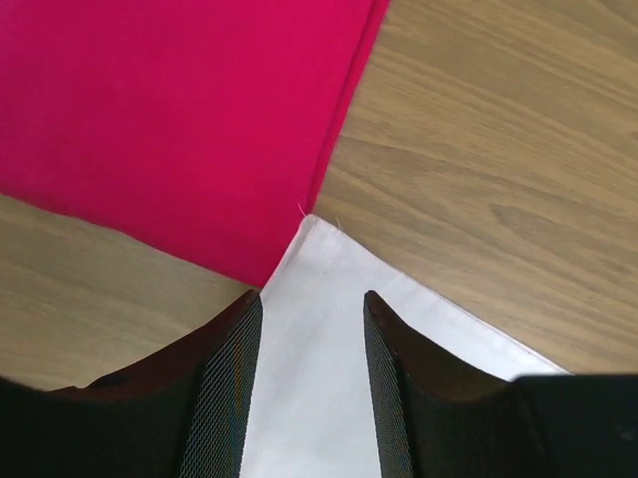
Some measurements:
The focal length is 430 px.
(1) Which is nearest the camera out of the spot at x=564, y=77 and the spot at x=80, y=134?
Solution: spot at x=80, y=134
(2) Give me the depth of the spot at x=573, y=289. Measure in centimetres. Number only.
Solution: 22.9
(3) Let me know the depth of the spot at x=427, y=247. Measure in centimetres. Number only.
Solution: 22.2
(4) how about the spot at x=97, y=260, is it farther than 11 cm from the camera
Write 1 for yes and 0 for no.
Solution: 1
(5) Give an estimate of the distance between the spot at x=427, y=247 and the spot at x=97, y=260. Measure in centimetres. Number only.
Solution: 16.3
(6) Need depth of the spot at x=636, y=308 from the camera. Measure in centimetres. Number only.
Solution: 23.3
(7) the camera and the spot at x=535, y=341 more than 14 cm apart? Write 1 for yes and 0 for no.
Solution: 1
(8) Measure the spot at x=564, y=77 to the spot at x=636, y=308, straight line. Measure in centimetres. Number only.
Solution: 13.3
